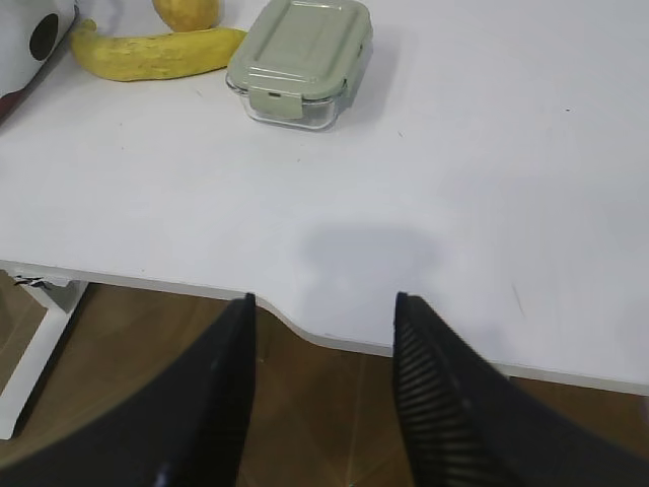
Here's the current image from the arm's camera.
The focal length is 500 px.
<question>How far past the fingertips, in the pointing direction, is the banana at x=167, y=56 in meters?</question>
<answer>0.412m</answer>
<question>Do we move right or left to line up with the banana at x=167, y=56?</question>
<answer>left</answer>
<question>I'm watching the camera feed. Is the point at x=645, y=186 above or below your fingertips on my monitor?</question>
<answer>above</answer>
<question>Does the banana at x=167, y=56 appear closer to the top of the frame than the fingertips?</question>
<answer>yes</answer>
